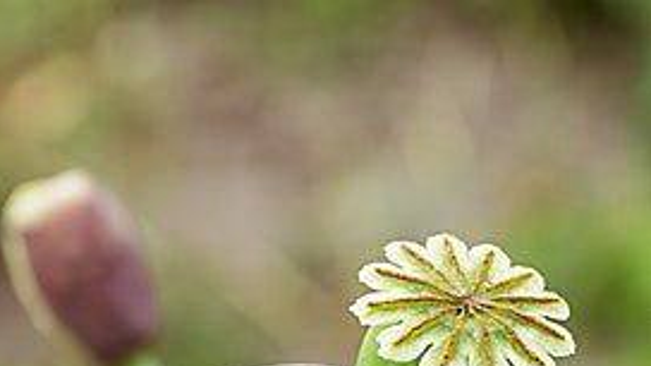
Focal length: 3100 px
Input: Width of the poppy bud located at (80, 266) greater than 0.04 meters? Format: JSON
Output: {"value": false}
Input: longest dimension the poppy bud located at (80, 266)
In m, please. Format: JSON
Output: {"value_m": 0.024}
Input: In this picture, how far from the camera is the green seed pod located at (458, 345) in m? Format: JSON
Output: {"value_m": 0.255}
